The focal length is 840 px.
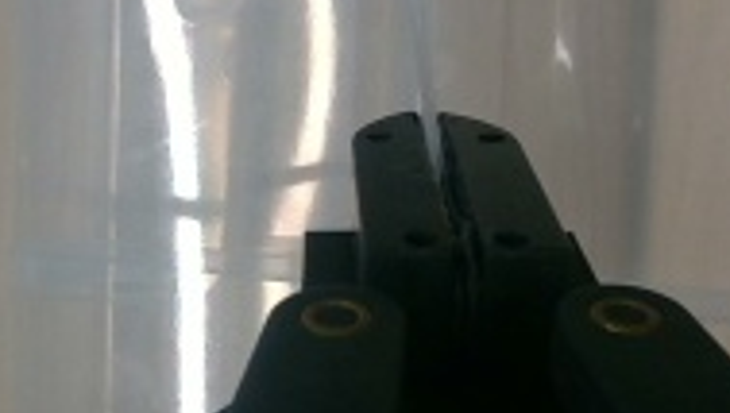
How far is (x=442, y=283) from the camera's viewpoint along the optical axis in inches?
3.48

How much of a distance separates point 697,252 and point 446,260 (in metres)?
0.200

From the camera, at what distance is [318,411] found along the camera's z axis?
0.066 m

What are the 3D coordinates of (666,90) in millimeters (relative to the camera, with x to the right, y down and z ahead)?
(96, -37, 268)

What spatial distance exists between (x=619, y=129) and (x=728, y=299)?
63mm

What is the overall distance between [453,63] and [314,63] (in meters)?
0.049

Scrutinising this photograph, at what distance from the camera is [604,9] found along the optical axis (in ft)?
0.898

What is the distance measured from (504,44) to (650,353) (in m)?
0.226

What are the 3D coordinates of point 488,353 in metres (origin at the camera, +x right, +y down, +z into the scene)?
(0.013, 0.015, 0.087)

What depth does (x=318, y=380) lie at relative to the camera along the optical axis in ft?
0.230

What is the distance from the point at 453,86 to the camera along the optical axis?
29.2cm

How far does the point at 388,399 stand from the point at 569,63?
229 millimetres

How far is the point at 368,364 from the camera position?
0.072m

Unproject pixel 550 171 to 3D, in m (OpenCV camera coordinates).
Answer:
(0.062, -0.012, 0.281)

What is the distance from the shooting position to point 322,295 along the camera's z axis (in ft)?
0.272

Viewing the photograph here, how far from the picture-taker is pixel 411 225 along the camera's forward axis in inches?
3.73

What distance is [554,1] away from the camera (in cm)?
27.9
